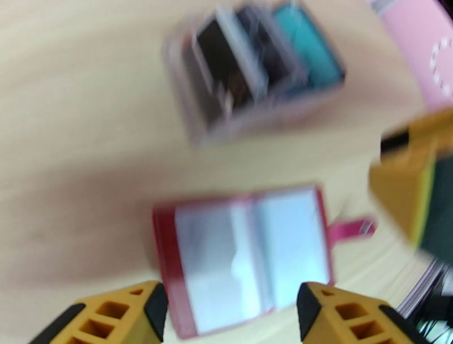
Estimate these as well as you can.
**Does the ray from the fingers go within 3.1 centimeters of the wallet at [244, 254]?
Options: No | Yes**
No

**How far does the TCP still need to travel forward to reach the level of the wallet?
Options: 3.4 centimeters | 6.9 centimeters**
6.9 centimeters

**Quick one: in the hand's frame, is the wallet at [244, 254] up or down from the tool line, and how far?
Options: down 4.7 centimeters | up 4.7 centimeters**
down 4.7 centimeters

